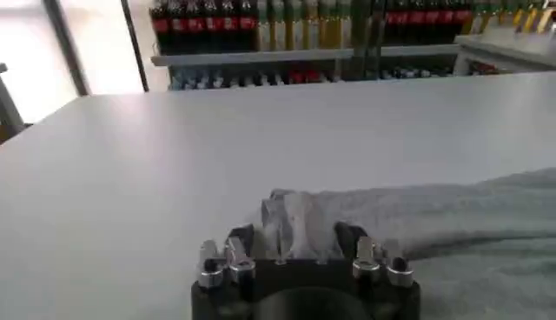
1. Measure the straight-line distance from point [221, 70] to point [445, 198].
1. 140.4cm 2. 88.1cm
1. 140.4cm
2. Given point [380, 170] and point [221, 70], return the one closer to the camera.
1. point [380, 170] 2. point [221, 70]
1. point [380, 170]
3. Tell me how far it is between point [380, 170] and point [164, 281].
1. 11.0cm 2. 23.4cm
2. 23.4cm
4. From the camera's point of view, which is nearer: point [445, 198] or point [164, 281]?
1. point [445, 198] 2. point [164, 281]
2. point [164, 281]
